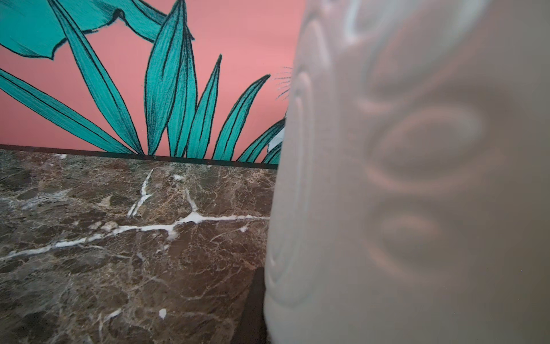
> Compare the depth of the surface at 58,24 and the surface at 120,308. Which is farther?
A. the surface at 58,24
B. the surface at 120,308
A.
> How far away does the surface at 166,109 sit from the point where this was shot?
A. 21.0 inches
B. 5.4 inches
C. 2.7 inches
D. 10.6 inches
D.
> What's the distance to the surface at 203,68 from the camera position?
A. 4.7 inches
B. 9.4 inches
B.
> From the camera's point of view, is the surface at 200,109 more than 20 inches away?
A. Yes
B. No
B.
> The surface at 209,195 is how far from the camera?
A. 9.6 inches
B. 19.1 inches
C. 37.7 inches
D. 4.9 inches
A.
